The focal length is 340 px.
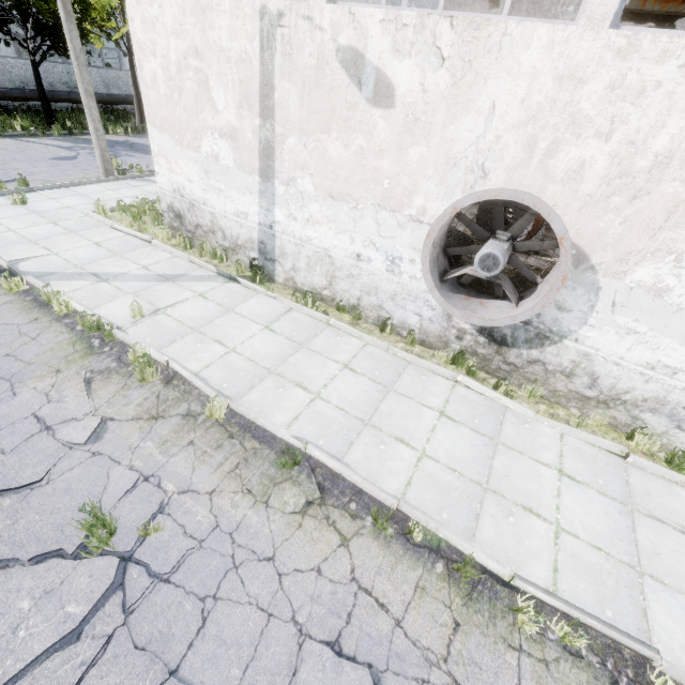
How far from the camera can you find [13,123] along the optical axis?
1875cm

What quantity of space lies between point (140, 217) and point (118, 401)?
316 inches

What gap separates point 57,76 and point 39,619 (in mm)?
33611

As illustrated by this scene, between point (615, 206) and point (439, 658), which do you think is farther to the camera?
point (615, 206)

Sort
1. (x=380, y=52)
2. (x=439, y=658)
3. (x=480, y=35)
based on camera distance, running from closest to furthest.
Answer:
1. (x=439, y=658)
2. (x=480, y=35)
3. (x=380, y=52)

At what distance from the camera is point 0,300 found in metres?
6.95

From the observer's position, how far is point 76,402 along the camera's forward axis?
521 centimetres

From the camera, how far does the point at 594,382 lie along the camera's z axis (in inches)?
244

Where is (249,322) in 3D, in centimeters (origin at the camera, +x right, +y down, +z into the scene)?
(-203, -43, 750)

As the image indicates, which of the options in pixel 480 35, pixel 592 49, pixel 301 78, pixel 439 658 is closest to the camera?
pixel 439 658

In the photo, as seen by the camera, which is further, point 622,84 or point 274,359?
point 274,359

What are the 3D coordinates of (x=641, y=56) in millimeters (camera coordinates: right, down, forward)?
(3617, -3461, 4141)

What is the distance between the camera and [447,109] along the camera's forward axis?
5367 millimetres

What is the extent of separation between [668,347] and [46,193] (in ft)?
57.1

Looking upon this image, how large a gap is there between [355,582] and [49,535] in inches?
135

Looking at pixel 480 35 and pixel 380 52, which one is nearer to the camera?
pixel 480 35

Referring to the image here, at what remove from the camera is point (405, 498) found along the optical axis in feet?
15.6

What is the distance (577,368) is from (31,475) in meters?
8.47

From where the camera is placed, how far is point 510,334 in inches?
258

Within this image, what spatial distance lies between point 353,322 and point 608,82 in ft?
18.4

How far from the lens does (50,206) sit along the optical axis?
36.1 feet

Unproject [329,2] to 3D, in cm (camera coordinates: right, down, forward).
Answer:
(-22, -553, 558)

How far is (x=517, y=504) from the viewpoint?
4.92 m
